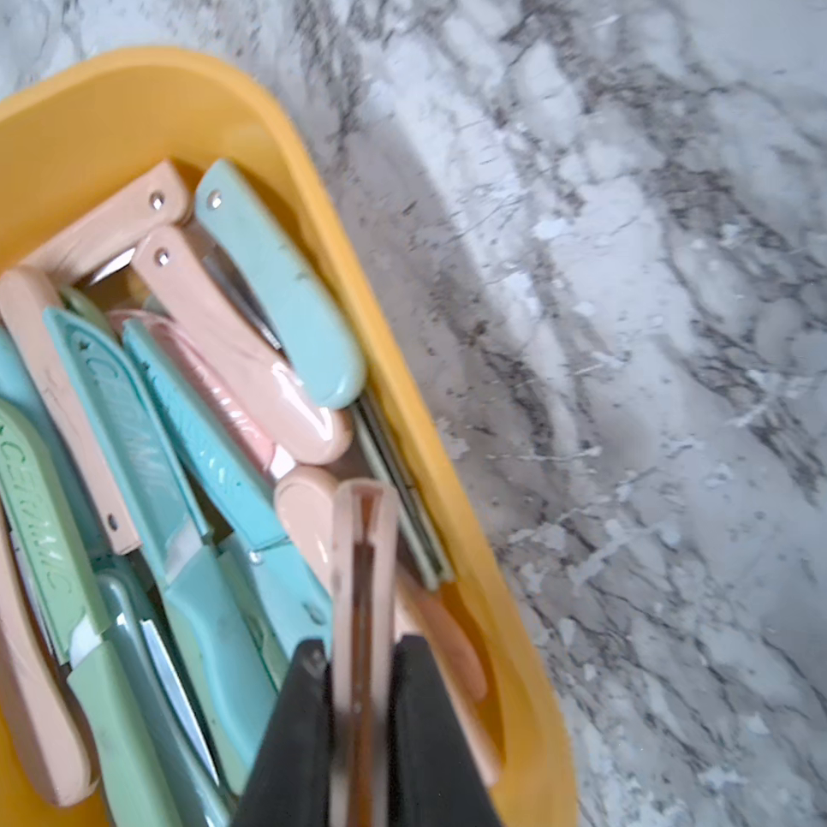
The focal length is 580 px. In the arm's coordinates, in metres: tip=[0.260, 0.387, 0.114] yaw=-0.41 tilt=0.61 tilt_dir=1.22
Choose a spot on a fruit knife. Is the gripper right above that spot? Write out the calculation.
Fruit knife: pixel (364, 547)
Where the gripper would land: (349, 674)
Offset right in the picture ≈ 0.003 m
Offset up in the picture ≈ 0.023 m
Picture right, in the arm's axes = (cos(yaw), sin(yaw)) = (cos(-0.41), sin(-0.41)) = (0.917, -0.399)
Picture up, in the arm's axes = (-sin(yaw), cos(yaw)) = (0.399, 0.917)
Move = offset right × picture right + offset up × picture up = 0.003 × (0.917, -0.399) + 0.023 × (0.399, 0.917) = (0.012, 0.020) m
Goal = tip + move = (0.260, 0.387) + (0.012, 0.020) = (0.272, 0.407) m
Length of the move = √(0.012² + 0.020²) = 0.023 m
Lined up (within 0.02 m)? 0.023 ≥ 0.02, so no
